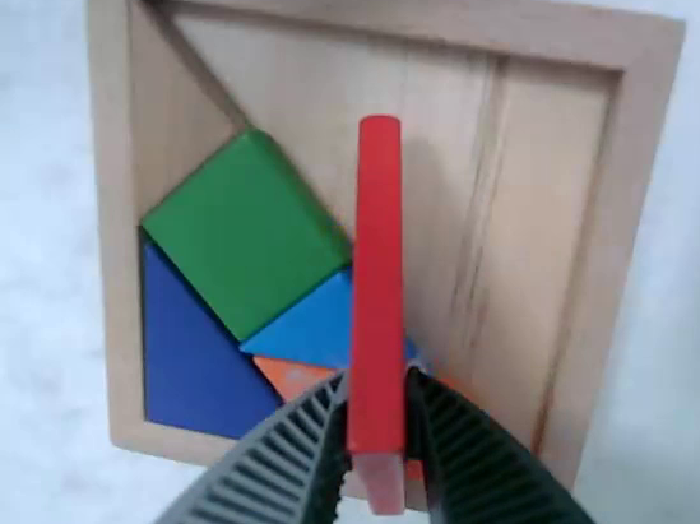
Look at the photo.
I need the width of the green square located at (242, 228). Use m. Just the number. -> 0.036
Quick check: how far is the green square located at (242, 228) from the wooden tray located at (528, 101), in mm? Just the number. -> 69
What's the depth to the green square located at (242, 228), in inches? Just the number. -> 5.2
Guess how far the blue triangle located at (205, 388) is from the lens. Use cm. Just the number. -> 14.7
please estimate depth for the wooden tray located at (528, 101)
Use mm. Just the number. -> 124
